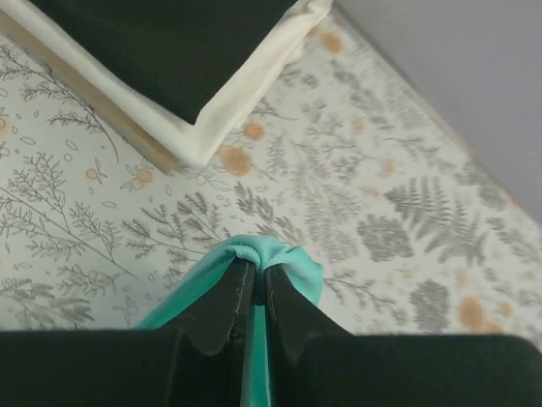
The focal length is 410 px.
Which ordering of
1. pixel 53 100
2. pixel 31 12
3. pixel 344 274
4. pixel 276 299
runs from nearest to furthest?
pixel 276 299
pixel 31 12
pixel 53 100
pixel 344 274

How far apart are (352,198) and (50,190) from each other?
28.6cm

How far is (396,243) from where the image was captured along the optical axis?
0.44 m

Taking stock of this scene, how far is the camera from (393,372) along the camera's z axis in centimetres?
3.1

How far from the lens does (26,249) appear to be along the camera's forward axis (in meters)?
0.30

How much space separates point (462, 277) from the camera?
0.47 metres

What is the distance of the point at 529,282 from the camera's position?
51.4 centimetres

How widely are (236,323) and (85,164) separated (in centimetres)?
29.4

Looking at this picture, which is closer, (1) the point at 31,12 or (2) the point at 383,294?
(1) the point at 31,12

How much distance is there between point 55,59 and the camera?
32.6 centimetres

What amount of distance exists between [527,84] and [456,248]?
197mm

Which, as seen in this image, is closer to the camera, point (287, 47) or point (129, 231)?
point (129, 231)

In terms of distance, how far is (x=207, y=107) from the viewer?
0.33 m

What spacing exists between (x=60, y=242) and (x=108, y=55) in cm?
14.6

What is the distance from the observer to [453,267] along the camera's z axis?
1.536 feet

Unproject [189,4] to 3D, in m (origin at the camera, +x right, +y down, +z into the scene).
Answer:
(-0.064, -0.157, 0.322)

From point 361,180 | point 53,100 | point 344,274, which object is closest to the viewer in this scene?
point 53,100

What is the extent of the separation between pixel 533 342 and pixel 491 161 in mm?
231

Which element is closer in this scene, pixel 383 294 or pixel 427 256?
pixel 383 294

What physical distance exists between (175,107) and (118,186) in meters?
0.09

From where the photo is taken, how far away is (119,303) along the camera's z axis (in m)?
0.31

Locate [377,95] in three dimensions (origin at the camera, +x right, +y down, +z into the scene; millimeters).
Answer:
(126, -128, 489)

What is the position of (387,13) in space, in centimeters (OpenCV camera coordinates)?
(13.8, -22.5, 48.8)
